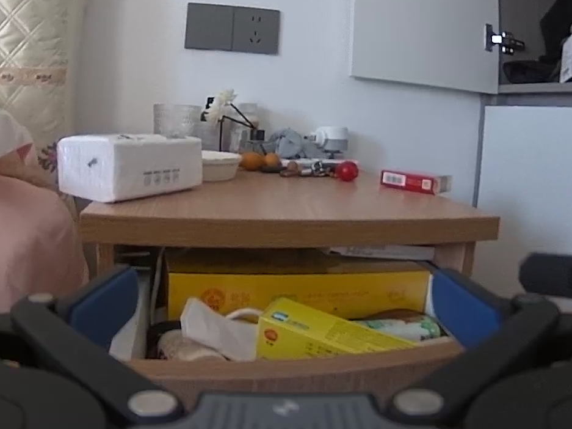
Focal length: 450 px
### Check whether the width of the white tissue pack is under 130 millimetres. True or false?
True.

### Determine whether the white tissue pack or the red ball is closer to the camera. Answer in a sentence.
Of the white tissue pack and the red ball, the camera is closer to the white tissue pack.

### How far would I have to move to get from the red box @ column 409, row 181 to the red ball @ column 345, row 170 in a straight line? Answer in a sentence.
Measured point to point, the red box @ column 409, row 181 and the red ball @ column 345, row 170 are 100 millimetres apart.

